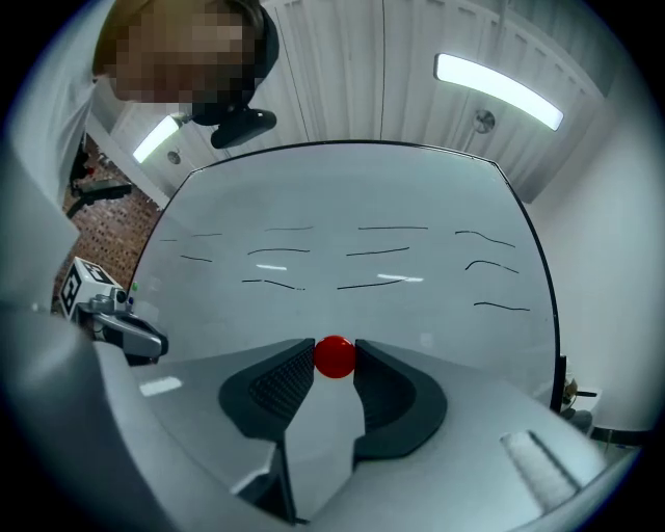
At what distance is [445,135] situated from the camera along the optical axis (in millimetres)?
1102

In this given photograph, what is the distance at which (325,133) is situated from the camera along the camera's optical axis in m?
1.328

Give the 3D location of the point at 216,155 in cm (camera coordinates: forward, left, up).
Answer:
(148.7, 149.3, 138.0)

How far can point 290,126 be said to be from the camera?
1258 mm

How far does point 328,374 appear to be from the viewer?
0.088 meters

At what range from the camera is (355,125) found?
3.984 feet

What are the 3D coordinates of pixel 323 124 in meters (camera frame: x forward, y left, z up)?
(1.234, 0.097, 1.361)

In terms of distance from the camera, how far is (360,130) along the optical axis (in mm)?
1255

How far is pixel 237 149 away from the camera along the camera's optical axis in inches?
57.40

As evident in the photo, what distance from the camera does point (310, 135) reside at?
1353 millimetres

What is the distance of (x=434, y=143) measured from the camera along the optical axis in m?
1.212

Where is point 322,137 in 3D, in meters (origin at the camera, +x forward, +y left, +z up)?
(1.371, 0.114, 1.305)
